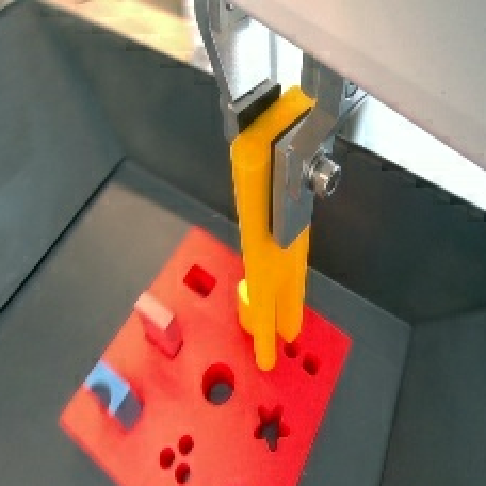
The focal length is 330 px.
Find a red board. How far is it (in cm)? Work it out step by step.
Pixel: (186, 452)
Edge pixels: (117, 337), (303, 466)
Apparent size = sqrt((303 - 117)^2 + (466 - 337)^2) = 226 px
Real size: about 22.7 cm
Depth = focal length * real size / apparent size = 330 * 22.7 / 226 = 33.1 cm
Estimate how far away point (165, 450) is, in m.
0.332
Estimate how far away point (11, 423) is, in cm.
37.9
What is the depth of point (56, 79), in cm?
49.4
